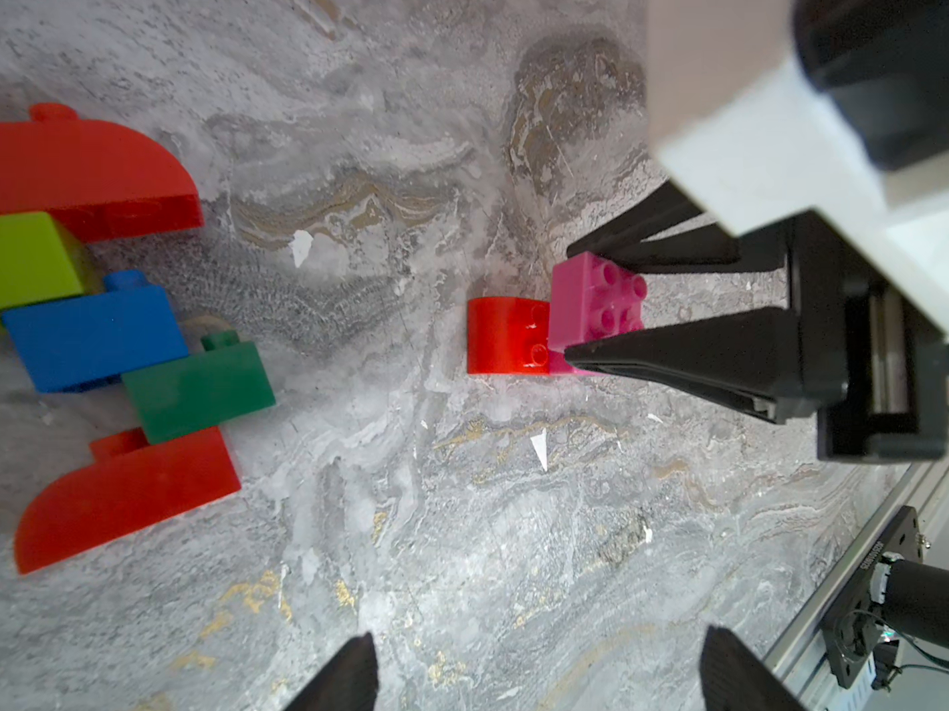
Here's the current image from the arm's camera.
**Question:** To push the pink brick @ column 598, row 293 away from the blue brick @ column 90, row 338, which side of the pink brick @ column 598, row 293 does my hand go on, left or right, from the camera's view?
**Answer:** left

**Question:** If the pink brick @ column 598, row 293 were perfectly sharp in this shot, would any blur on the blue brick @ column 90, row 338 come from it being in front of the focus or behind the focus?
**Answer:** in front of the focus

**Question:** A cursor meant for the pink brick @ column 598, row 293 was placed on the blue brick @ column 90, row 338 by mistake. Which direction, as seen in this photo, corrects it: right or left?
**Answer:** right

